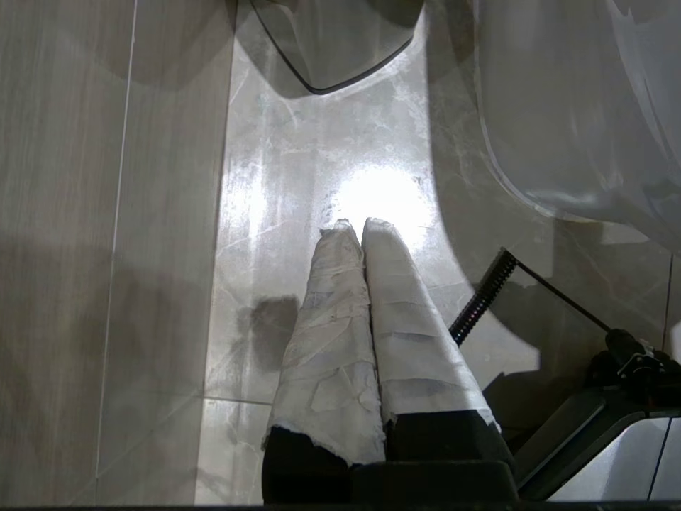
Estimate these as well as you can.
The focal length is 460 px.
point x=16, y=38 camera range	23.2 centimetres
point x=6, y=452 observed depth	24.7 centimetres
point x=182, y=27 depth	44.3 centimetres
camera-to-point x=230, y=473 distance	61.8 centimetres
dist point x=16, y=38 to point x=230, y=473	56.4 centimetres
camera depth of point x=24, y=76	24.0 centimetres
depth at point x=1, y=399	24.0 centimetres
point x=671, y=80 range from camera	24.8 centimetres
